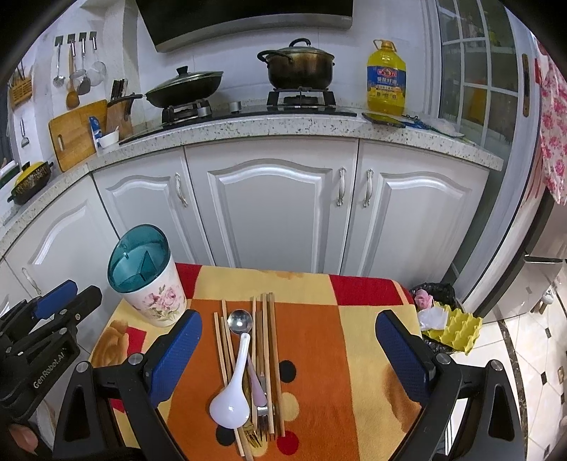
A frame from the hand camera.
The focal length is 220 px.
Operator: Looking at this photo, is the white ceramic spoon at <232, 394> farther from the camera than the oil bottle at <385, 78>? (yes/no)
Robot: No
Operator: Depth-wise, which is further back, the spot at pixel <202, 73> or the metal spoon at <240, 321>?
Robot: Looks like the spot at pixel <202, 73>.
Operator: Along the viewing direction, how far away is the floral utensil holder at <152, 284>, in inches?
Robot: About 10.5 inches from the camera.
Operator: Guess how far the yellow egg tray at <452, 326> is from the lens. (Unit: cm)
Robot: Its depth is about 53.1 centimeters.
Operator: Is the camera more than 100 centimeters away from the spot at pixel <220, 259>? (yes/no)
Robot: No
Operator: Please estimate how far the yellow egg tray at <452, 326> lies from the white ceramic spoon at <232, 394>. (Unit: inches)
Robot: Straight line: 27.0 inches.
